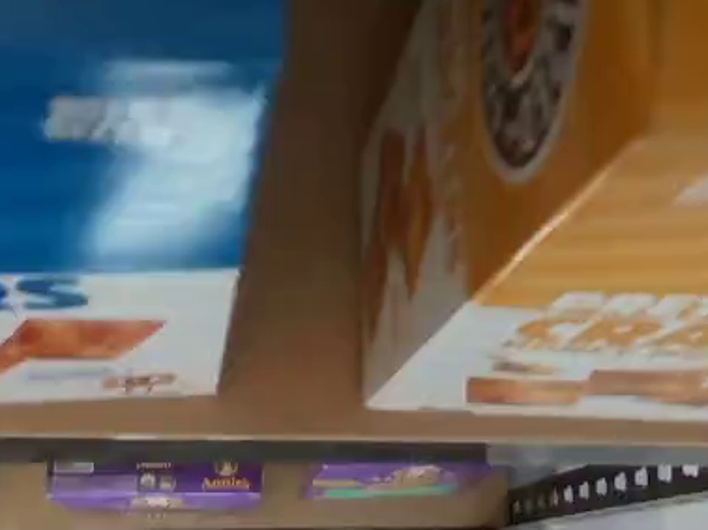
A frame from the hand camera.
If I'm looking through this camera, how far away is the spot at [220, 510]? approx. 33.9 in
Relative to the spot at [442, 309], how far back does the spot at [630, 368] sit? approx. 1.4 in
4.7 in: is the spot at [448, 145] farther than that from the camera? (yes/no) yes
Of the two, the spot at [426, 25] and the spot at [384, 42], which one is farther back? the spot at [384, 42]
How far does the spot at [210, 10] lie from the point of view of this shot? approx. 4.3 in
